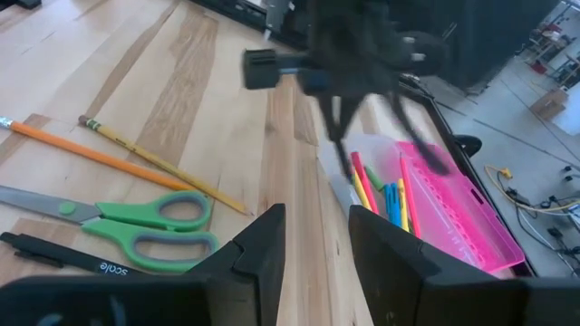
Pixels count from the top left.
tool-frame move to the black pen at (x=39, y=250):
left 18.0 centimetres, down 6.8 centimetres, forward 6.8 centimetres
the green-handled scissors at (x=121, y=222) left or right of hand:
left
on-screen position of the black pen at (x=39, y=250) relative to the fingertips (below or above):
below
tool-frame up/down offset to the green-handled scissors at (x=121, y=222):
down 7.0 centimetres
